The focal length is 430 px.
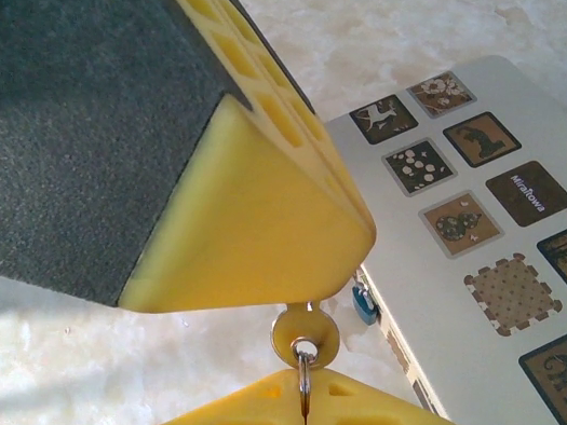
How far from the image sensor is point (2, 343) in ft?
1.21

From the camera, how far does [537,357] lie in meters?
0.21

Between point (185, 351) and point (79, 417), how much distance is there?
9.3 centimetres

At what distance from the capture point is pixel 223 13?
77mm

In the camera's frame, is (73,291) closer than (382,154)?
Yes

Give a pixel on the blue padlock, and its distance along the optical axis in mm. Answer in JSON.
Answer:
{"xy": [364, 301], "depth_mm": 295}

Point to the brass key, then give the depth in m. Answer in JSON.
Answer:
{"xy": [305, 341], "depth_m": 0.089}

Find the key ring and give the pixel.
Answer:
(301, 370)

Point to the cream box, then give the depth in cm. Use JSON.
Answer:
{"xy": [434, 314], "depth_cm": 23.2}

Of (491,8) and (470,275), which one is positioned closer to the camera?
(470,275)

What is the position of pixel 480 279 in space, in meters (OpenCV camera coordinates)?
(0.113, 0.039, 0.237)

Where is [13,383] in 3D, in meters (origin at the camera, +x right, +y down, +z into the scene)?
(-0.222, 0.141, 0.347)

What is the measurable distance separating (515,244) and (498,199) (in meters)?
0.03

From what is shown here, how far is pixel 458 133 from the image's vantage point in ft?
0.97

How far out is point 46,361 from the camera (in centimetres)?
35.1

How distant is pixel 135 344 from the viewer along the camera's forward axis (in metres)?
0.35

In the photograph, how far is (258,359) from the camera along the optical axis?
0.32 metres

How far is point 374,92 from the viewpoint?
44.9 cm

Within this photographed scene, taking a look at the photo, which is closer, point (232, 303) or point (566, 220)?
point (232, 303)

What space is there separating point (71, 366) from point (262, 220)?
35.6 cm

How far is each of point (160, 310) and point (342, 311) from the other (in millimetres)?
282
